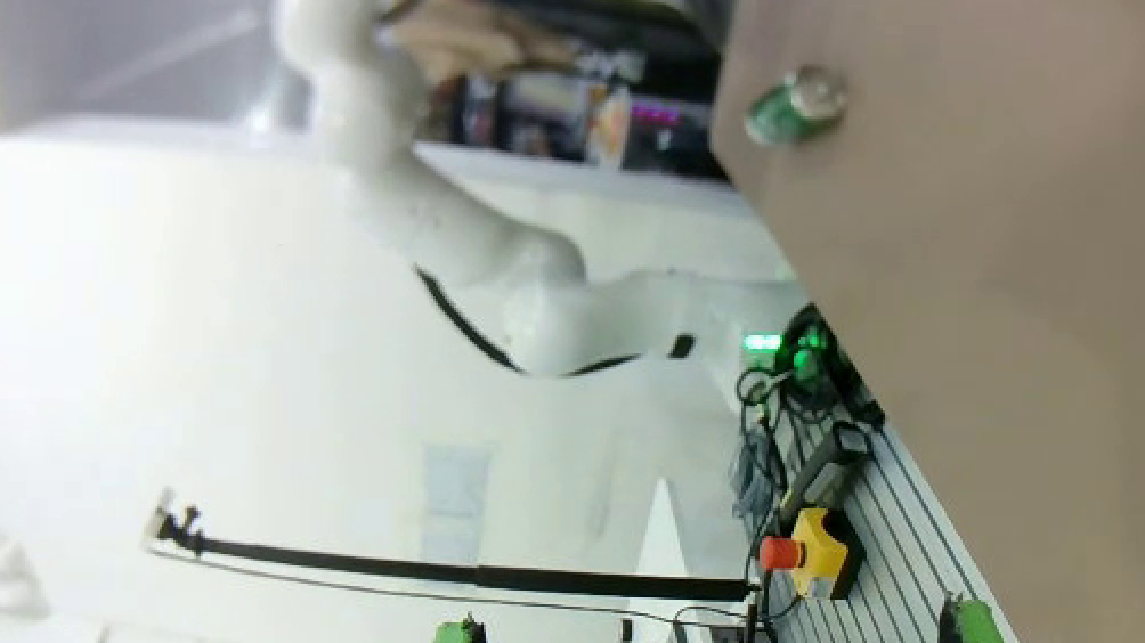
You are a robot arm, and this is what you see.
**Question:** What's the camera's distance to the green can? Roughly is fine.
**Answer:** ~69 centimeters

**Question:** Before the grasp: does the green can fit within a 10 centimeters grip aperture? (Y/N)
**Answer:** Y

